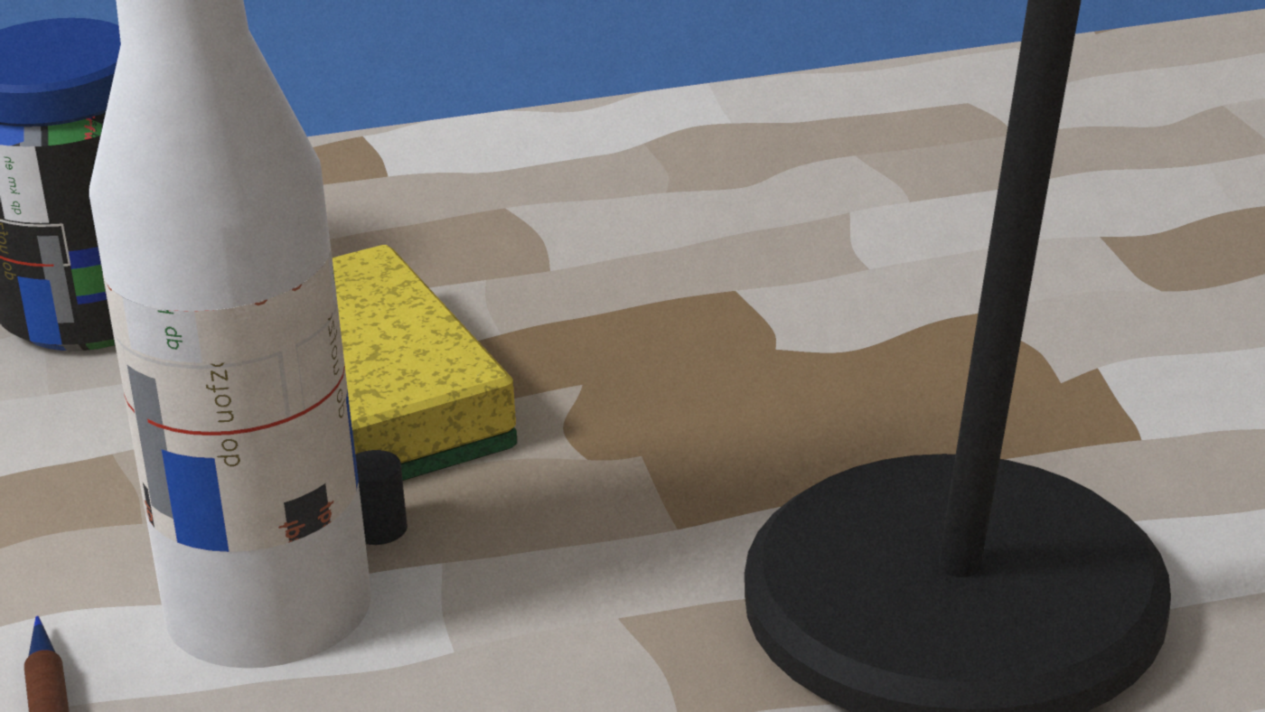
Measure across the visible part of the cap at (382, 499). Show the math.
Actual size ≈ 2.8 cm
Opposite edges: (377, 450), (387, 543)
Size in pixels = √((387 − 377)² + (543 − 450)²) = 94 px
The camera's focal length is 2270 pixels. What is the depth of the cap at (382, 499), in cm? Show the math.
Depth = focal length × actual size / size in pixels = 2270 × 2.8 / 94 = 67.6 cm
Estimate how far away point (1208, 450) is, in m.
0.713
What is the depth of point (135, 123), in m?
0.564
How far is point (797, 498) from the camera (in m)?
0.667
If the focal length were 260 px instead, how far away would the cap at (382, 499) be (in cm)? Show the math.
Depth = focal length × actual size / size in pixels = 260 × 2.8 / 94 = 7.7 cm
